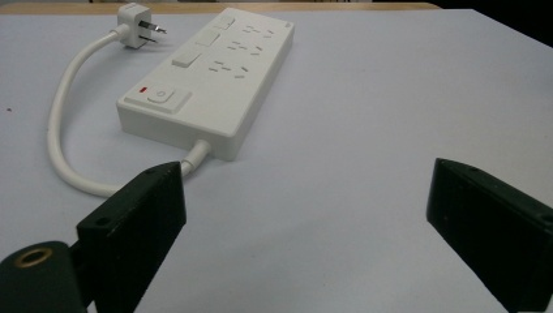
- Could you tell me how far apart the point at column 232, row 71 and the power strip at pixel column 209, row 78 really are in centimeters? If it isn't there, say "can't see it".
- The 3D distance between the point at column 232, row 71 and the power strip at pixel column 209, row 78 comes to 2.4 cm.
- how far away is the point at column 159, row 299 from the point at column 354, row 158
I need it in centimeters.
- The straight-line distance between the point at column 354, row 158 and the point at column 159, row 299 is 16.3 cm.
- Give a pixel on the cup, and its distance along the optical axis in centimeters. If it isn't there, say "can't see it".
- can't see it
- the depth at the point at column 210, row 140 in centimeters?
- In this image, the depth of the point at column 210, row 140 is roughly 19.3 cm.
